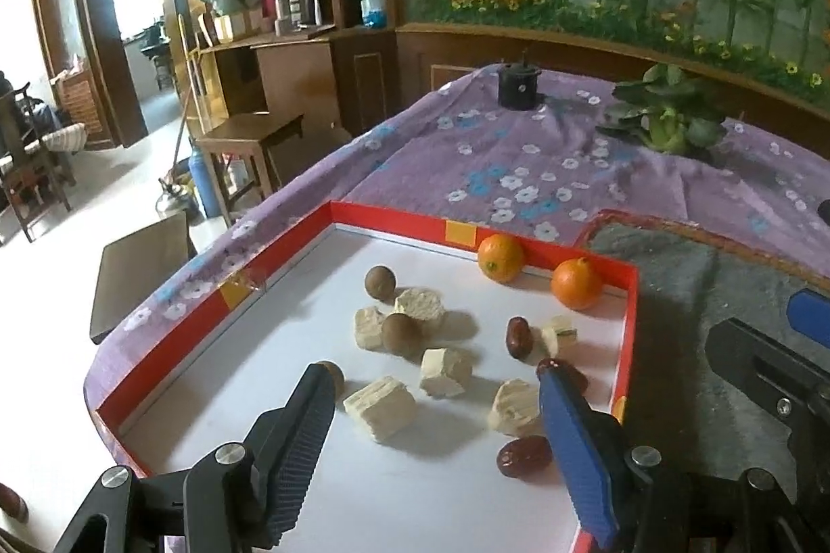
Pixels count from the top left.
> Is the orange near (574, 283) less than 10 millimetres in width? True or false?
False
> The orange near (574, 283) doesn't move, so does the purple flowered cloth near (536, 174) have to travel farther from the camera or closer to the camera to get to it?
Closer
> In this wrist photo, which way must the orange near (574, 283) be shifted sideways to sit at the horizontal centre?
Left
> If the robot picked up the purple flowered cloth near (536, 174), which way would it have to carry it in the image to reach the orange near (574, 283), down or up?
Down
